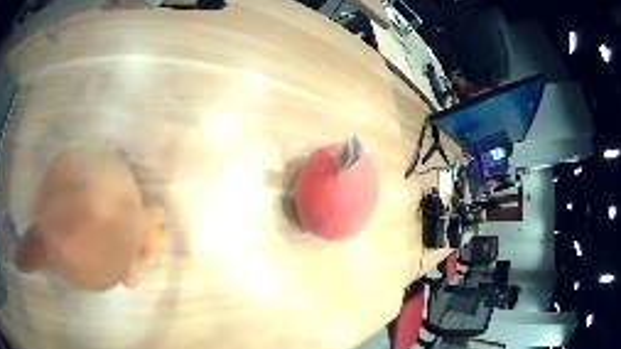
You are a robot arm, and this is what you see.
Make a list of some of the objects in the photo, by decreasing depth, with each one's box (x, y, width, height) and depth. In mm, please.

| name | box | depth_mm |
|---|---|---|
| red chair | [444, 251, 15, 32] | 1532 |
| red ball | [295, 143, 85, 98] | 189 |

